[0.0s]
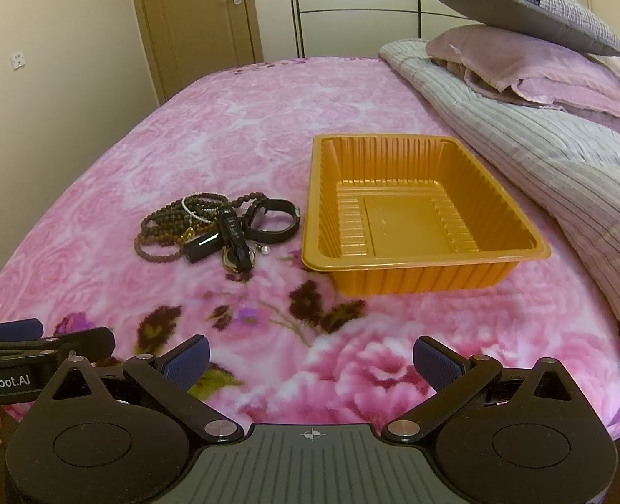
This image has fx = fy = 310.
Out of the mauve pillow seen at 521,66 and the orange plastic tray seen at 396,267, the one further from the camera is the mauve pillow.
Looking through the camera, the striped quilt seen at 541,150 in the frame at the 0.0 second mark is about 30.8 cm away.
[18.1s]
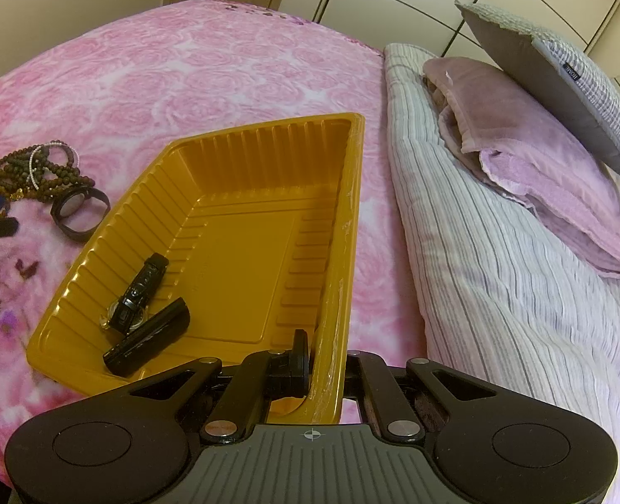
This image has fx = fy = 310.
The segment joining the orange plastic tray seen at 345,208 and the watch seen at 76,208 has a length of 27.3 cm.
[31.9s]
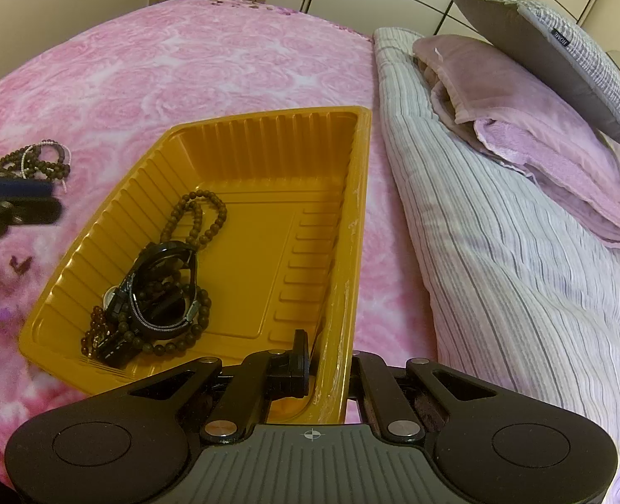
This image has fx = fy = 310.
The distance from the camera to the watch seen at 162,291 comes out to 19.9 cm.
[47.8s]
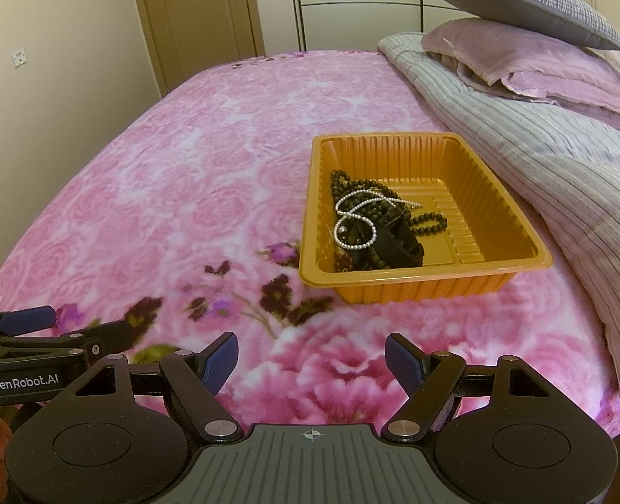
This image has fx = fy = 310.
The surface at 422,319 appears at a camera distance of 25.3 cm.
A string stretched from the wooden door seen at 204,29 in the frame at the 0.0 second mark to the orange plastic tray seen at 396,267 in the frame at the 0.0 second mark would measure 236.2 cm.
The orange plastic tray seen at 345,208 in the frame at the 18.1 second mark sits 15.8 cm from the camera.
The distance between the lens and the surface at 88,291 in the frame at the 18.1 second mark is 17.1 cm.
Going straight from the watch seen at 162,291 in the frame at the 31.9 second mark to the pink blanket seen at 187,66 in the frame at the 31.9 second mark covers 49.5 cm.
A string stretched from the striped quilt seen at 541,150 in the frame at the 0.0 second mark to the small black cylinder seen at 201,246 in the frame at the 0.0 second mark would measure 43.6 cm.
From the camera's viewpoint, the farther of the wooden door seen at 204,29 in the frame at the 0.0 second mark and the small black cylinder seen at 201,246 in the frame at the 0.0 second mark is the wooden door.
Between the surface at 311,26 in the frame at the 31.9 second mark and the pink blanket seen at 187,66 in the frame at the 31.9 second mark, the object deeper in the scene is the surface at 311,26 in the frame at the 31.9 second mark.
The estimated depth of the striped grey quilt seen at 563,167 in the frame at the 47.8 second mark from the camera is 25.3 cm.
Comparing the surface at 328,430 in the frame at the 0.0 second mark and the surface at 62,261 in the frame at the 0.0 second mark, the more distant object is the surface at 62,261 in the frame at the 0.0 second mark.
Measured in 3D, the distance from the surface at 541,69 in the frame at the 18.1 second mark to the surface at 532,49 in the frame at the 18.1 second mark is 3.4 cm.
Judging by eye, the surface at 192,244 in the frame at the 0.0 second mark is 32.1 cm from the camera.
